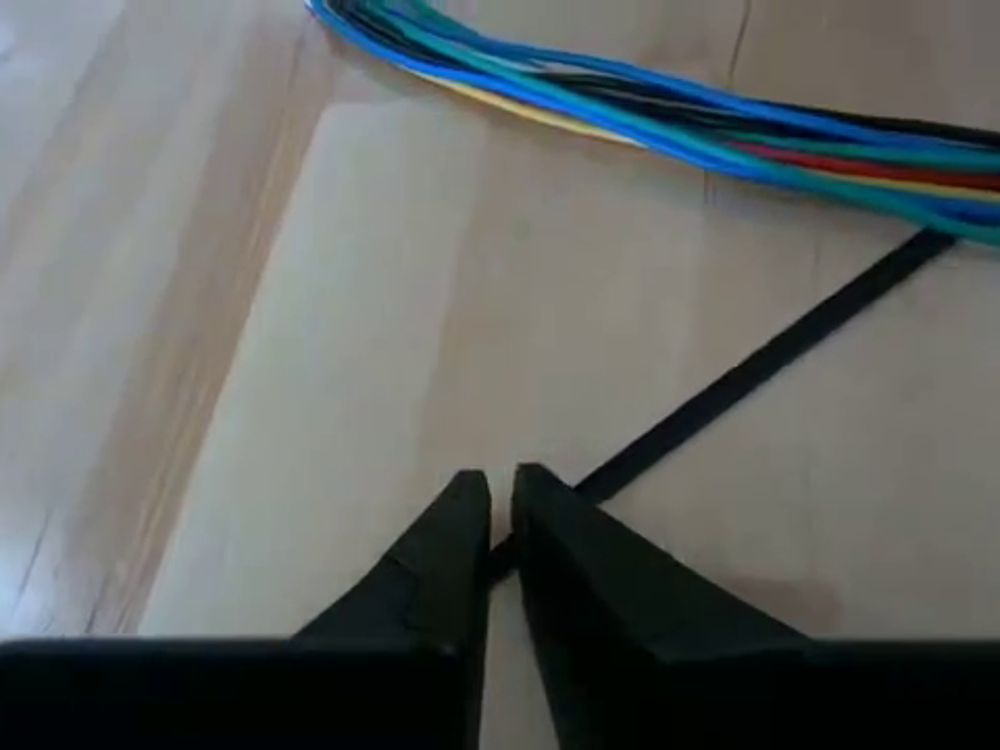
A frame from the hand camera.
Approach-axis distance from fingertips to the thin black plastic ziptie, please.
Around 2.7 centimeters.
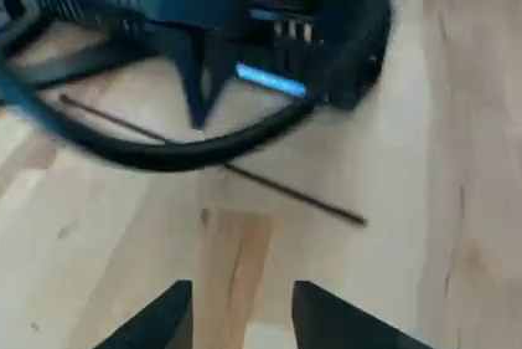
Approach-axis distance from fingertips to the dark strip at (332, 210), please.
Around 15.7 centimeters.
